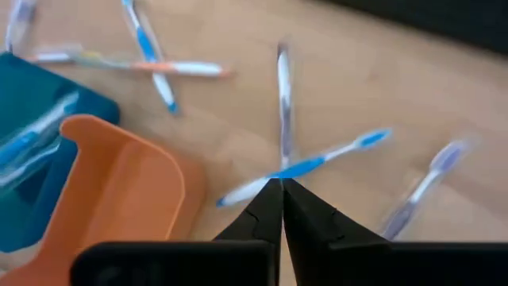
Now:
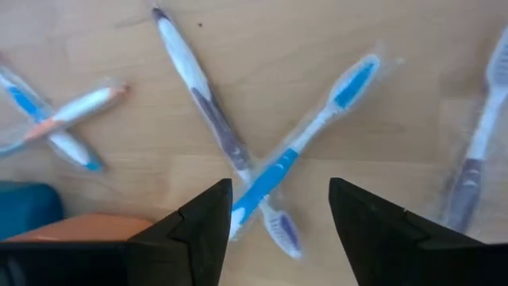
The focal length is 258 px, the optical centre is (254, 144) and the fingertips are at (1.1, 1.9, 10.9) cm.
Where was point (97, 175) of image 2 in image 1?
[169, 115]
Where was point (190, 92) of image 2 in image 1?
[280, 99]
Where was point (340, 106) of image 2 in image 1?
[363, 144]
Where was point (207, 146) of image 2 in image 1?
[269, 134]
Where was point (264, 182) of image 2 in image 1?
[297, 169]
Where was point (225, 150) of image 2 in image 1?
[283, 140]
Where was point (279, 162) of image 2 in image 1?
[311, 161]
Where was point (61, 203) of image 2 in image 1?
[118, 122]
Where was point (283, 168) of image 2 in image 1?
[311, 166]
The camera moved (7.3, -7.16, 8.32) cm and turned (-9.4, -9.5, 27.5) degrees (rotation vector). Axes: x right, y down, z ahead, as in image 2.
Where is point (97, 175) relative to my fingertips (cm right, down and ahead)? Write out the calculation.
Same point in image 1: (169, 115)
Lens distortion: small
Without the rotation = (169, 115) rotated by (9.4, 9.5, -27.5) degrees = (198, 107)
Disparity in x = 198 − 97 = 101 px
Pixels from centre = 198 − 254 = -56 px
Depth = (focal length × move right − pixels from centre × move ahead) ÷ disparity = (258 × 7.3 − (-56) × 8.32) ÷ 101 = (1883.4 − (-465.92)) ÷ 101 = 2349.32 ÷ 101 = 23.3 cm
Right of the camera ≈ -14.4 cm
Down from the camera ≈ 2.8 cm
Offset = (right, down, depth) − fingertips = (-14.4, 2.8, 23.3) − (1.1, 1.9, 10.9) = (-15.5, 0.9, 12.4) cm
Between the fingers? no
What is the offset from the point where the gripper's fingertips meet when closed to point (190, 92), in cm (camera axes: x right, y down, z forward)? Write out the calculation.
Same point in image 1: (280, 99)
Lens distortion: small
Without the rotation = (280, 99) rotated by (9.4, 9.5, -27.5) degrees = (289, 35)
Disparity in x = 289 − 190 = 99 px
Pixels from centre = 289 − 254 = 35 px
Depth = (focal length × move right − pixels from centre × move ahead) ÷ disparity = (258 × 7.3 − 35 × 8.32) ÷ 99 = (1883.4 − 291.2) ÷ 99 = 1592.2 ÷ 99 = 16.1 cm
Right of the camera = (x − centre x) × depth ÷ focal length = (190 − 254) × 16.1 ÷ 258 = -4.0 cm
Down from the camera = (y − centre y) × depth ÷ focal length = (92 − 144) × 16.1 ÷ 258 = -3.2 cm
Offset = (right, down, depth) − fingertips = (-4.0, -3.2, 16.1) − (1.1, 1.9, 10.9) = (-5.1, -5.1, 5.2) cm
Between the fingers? no
